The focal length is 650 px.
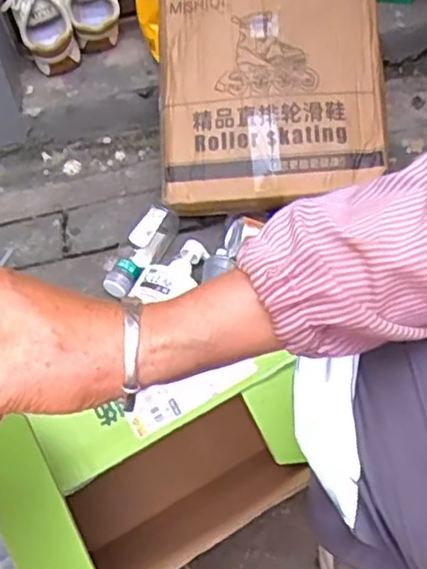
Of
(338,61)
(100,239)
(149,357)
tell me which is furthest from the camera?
(100,239)

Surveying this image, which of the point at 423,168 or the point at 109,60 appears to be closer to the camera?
the point at 423,168

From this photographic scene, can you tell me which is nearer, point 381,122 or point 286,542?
point 286,542

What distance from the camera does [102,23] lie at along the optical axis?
3.736 feet

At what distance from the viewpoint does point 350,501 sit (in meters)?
0.421

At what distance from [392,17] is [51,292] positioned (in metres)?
1.128

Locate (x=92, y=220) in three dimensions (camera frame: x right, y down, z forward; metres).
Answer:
(-0.207, -0.111, 1.101)

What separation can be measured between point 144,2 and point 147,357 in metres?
1.002

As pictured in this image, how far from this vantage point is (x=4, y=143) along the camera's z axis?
1.163 m

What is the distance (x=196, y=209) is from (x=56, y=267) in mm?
250

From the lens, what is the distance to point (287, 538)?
2.460ft

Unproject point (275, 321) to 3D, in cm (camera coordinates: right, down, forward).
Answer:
(2.9, 1.7, 30.7)

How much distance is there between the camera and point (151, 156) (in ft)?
3.884

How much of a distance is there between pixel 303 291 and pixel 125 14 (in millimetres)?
1077

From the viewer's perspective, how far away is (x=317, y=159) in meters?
0.968

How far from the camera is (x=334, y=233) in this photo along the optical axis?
31.4 centimetres

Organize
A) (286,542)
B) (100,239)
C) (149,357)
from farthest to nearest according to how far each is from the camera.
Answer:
(100,239), (286,542), (149,357)

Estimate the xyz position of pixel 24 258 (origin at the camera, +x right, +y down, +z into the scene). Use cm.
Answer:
(-31.3, -4.4, 105.5)

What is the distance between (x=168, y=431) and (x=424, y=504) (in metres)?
0.255

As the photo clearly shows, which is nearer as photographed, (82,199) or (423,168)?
(423,168)

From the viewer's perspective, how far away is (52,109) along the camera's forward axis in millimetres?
1139

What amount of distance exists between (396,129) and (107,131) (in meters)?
0.527

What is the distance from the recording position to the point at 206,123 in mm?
980
